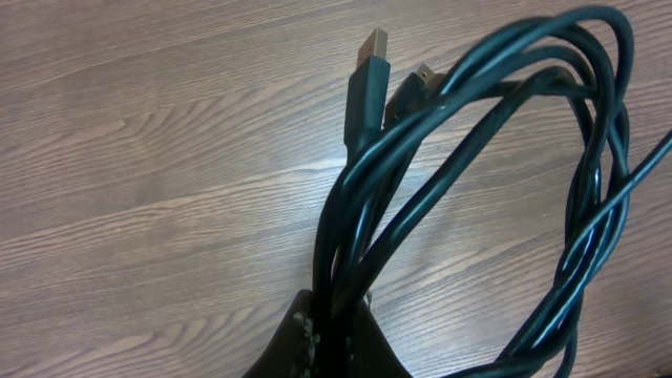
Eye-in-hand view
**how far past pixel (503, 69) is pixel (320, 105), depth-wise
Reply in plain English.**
Along the optical axis, pixel (320, 105) is offset behind pixel (503, 69) by 0.368 meters.

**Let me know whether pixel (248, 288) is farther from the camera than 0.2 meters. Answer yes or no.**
Yes

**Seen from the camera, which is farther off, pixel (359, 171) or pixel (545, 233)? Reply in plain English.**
Of pixel (359, 171) and pixel (545, 233), the one sitting further away is pixel (545, 233).

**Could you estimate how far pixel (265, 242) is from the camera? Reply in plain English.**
Along the camera's viewing axis, pixel (265, 242) is 0.444 meters out.

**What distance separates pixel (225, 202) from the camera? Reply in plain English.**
Looking through the camera, pixel (225, 202) is about 0.451 meters away.

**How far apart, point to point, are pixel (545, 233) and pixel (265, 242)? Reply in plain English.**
Pixel (545, 233) and pixel (265, 242) are 0.367 meters apart.

